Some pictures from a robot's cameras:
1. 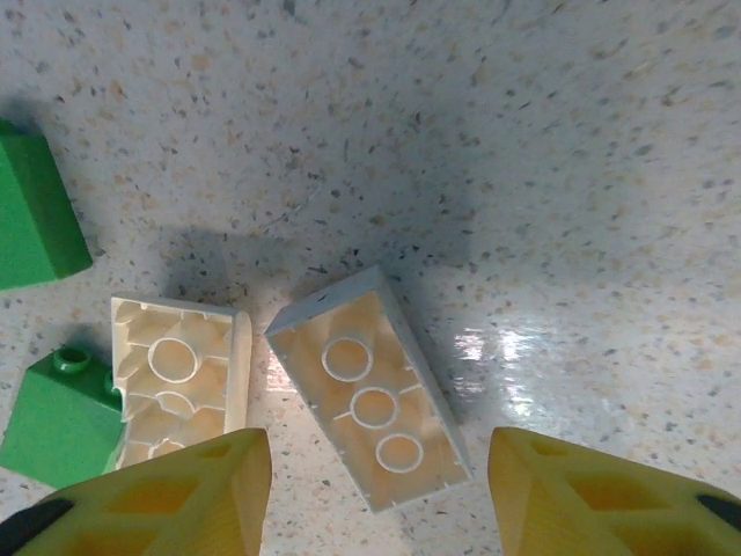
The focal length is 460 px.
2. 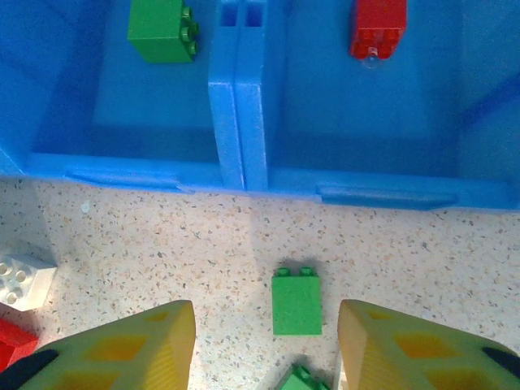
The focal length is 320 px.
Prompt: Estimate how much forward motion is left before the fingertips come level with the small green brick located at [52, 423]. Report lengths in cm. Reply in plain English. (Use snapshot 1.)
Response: The small green brick located at [52, 423] is 3.3cm ahead.

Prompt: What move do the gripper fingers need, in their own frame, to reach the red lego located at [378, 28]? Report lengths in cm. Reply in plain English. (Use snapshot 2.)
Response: Should be 7.3cm to the right, 8.0cm up and 16.1cm forward.

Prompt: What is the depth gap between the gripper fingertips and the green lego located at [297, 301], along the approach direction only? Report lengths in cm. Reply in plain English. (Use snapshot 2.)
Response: That'd be 8.8cm.

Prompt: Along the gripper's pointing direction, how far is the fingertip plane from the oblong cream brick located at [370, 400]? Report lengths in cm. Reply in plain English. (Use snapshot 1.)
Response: Looks like 2.6cm.

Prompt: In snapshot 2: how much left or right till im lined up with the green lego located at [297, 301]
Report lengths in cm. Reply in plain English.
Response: About 2.2cm to the right, I think.

